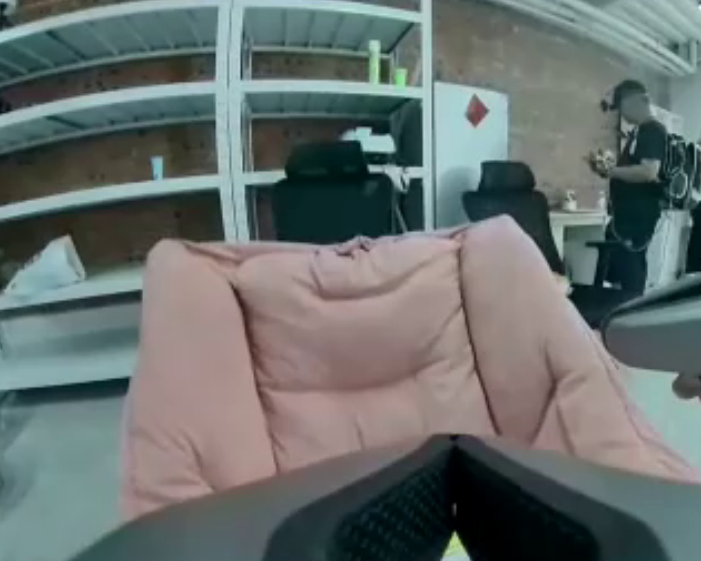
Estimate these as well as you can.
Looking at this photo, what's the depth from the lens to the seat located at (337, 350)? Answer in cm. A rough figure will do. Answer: ~50 cm
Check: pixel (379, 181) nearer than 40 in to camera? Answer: no
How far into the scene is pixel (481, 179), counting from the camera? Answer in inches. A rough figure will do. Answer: ~64 in
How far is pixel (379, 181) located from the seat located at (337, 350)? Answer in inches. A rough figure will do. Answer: ~40 in
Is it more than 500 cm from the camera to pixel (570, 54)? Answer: no
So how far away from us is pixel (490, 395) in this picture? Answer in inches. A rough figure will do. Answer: ~19 in
